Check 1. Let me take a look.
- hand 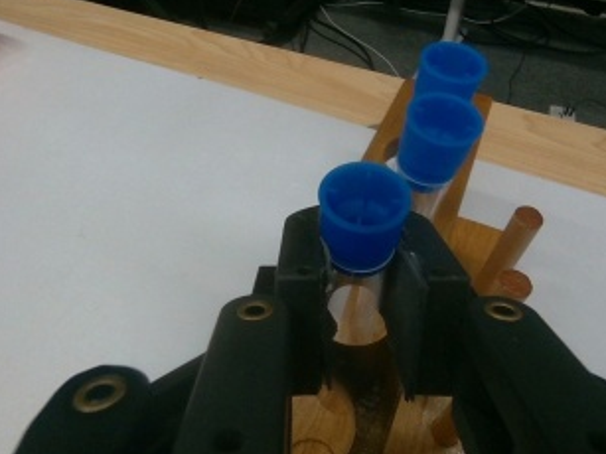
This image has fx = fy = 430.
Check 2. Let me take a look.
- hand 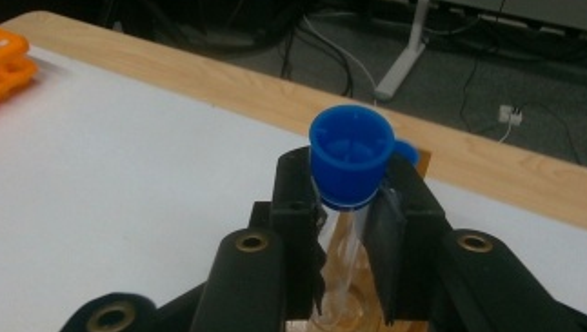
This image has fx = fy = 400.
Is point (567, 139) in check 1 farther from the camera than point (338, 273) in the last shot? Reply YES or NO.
YES
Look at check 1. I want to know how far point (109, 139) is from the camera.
29 centimeters
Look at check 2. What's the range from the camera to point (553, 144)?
128 centimeters
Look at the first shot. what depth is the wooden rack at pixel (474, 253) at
20 centimeters
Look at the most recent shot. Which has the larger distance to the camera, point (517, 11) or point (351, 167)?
Point (517, 11)
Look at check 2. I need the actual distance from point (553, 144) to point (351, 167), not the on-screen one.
147 centimeters
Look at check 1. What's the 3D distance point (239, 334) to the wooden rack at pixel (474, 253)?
16 centimeters
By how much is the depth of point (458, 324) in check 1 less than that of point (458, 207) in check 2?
22 centimeters
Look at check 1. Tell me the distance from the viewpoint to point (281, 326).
7 centimeters
